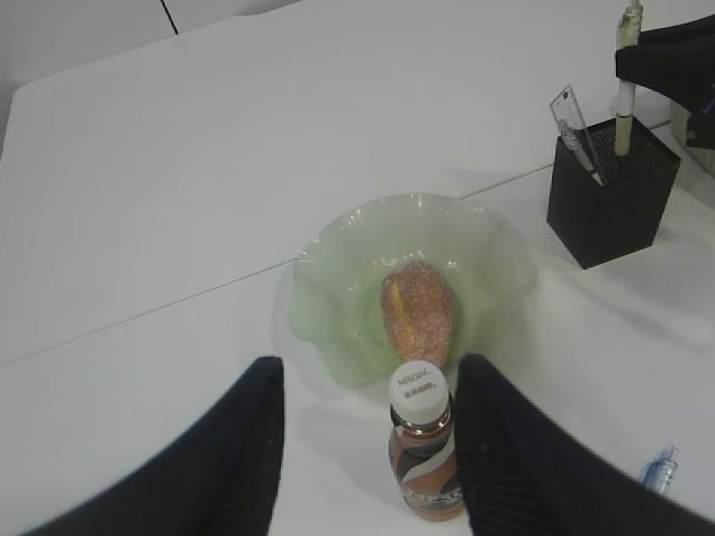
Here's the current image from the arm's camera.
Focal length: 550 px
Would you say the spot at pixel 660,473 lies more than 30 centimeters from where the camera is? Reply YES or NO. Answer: YES.
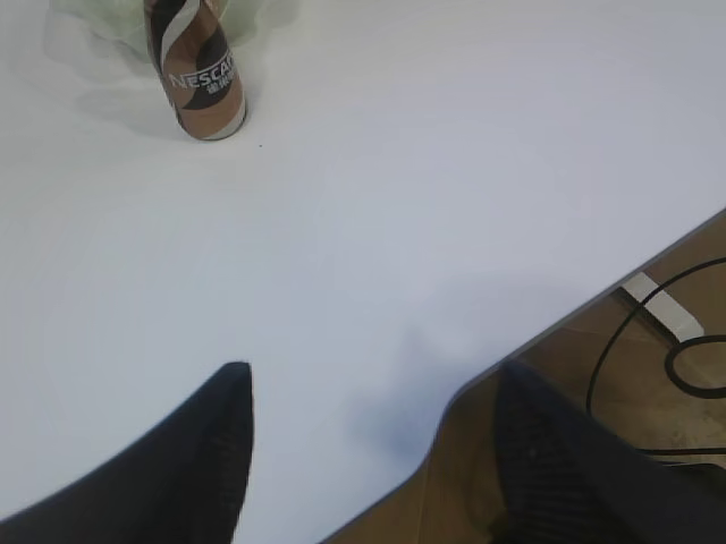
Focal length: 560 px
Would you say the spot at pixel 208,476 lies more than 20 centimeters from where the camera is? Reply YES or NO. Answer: NO.
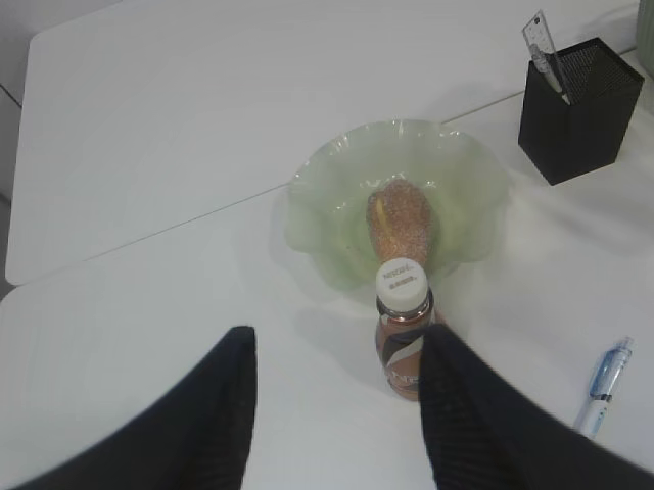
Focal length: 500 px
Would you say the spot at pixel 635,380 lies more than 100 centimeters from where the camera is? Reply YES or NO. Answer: NO.
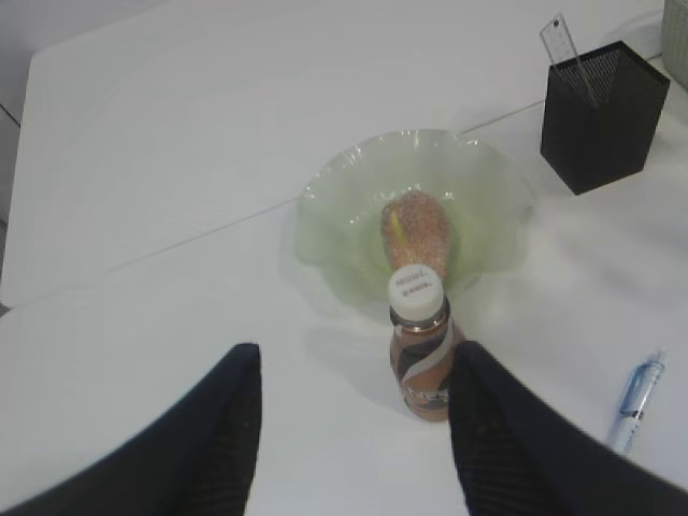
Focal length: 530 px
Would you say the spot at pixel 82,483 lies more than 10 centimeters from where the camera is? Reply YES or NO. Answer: NO.
